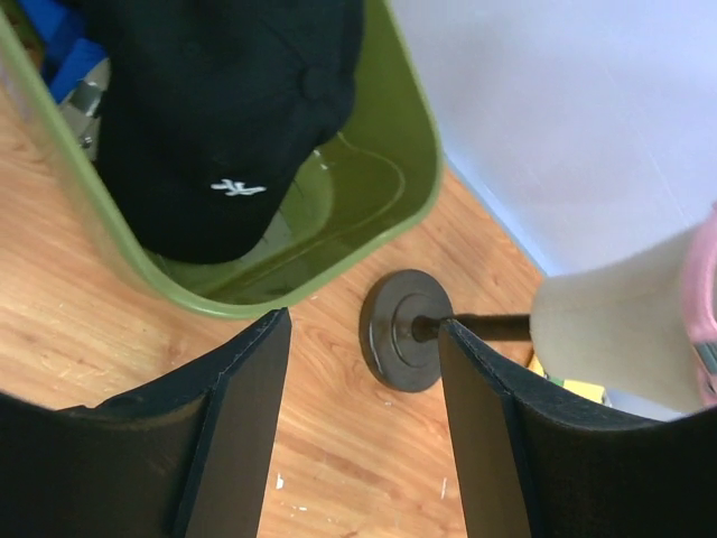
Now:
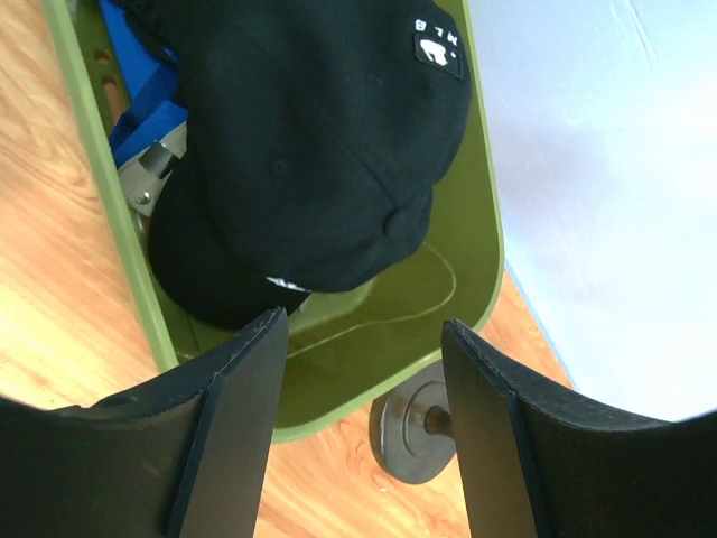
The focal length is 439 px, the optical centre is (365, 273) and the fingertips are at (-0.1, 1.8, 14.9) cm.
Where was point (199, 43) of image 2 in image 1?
out of view
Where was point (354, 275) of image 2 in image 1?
[287, 146]
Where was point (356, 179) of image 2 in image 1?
[260, 40]
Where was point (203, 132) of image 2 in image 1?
[113, 37]
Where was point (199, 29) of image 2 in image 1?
out of view
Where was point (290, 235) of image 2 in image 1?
[217, 112]
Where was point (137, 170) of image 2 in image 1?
[72, 113]
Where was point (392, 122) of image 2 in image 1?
out of view
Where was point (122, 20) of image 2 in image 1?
out of view
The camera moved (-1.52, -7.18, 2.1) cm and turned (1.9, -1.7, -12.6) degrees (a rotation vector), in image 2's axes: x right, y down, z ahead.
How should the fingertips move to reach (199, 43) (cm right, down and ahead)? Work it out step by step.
In image 1: out of view, so can't triangulate
Depth by eye ≈ 20.1 cm
Right of the camera ≈ -7.7 cm
Down from the camera ≈ -10.7 cm
Offset = (right, down, depth) - fingertips = (-7.7, -10.7, 20.1) - (-0.1, 1.8, 14.9) = (-7.6, -12.5, 5.2) cm
Is that point where the fingertips would close? no
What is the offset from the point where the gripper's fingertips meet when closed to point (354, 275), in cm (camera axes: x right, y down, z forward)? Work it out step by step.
In image 1: (287, 146)
Lens distortion: small
Corrected for the turn = (287, 146) rotated by (-1.9, 1.7, 12.6) degrees = (328, 150)
Shift in y = 150 - 275 = -125 px
Pixels from centre = 150 - 273 = -123 px
Depth = (focal length * move down - pixels from centre * move ahead) / shift = (439 * (-7.18) - (-123) * 2.1) / (-125) = (-3152.02 - (-258.3)) / (-125) = -2893.72 / (-125) = 23.1 cm
Right of the camera = (x - centre x) * depth / focal length = (354 - 365) * 23.1 / 439 = -0.6 cm
Down from the camera = (y - centre y) * depth / focal length = (275 - 273) * 23.1 / 439 = 0.1 cm
Offset = (right, down, depth) - fingertips = (-0.6, 0.1, 23.1) - (-0.1, 1.8, 14.9) = (-0.5, -1.7, 8.2) cm
Is that point where the fingertips would close? no
